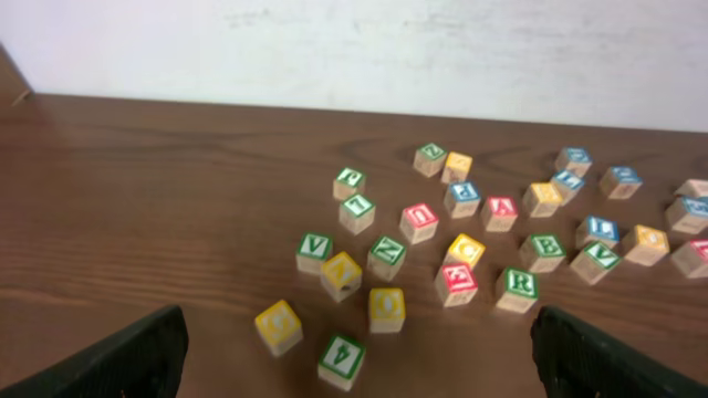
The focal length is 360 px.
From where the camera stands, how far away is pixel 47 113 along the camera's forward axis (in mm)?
545

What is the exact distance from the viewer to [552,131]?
57.4 cm

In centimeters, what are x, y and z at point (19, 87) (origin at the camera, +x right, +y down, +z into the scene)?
(-53.2, -17.6, 56.2)

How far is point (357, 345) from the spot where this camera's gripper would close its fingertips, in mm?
222

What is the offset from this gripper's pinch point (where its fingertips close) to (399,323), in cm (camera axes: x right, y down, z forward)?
(4.0, 7.8, 22.9)

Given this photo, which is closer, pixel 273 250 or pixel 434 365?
pixel 434 365

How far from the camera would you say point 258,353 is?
320 millimetres

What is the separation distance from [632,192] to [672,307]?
158mm

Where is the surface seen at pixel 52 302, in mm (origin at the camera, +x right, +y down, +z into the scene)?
(-293, 99, 342)

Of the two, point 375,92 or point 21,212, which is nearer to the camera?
point 21,212

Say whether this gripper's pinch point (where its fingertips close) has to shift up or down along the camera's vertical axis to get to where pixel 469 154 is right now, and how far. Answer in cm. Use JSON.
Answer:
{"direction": "up", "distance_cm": 9.9}

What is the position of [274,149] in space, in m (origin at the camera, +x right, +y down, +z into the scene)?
(-0.116, -0.070, 0.510)

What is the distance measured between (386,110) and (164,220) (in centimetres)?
36.3

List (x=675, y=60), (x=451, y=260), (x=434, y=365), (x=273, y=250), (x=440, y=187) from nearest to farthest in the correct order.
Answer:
(x=434, y=365) < (x=451, y=260) < (x=273, y=250) < (x=440, y=187) < (x=675, y=60)

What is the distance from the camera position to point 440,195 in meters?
0.464

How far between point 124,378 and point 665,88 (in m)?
0.729

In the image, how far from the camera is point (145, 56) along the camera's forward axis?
0.534 metres

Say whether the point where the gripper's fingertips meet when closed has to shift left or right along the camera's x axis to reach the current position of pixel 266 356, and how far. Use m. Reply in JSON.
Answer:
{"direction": "left", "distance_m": 0.080}

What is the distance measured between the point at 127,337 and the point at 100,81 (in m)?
0.648

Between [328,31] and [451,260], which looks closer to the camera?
[451,260]

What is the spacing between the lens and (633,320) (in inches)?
14.08

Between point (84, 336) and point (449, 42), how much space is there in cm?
54.2

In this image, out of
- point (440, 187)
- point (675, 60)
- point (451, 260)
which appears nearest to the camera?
point (451, 260)

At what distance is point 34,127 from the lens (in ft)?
1.709

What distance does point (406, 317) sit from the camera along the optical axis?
0.349m

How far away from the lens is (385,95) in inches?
22.34

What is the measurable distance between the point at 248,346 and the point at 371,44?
16.39 inches
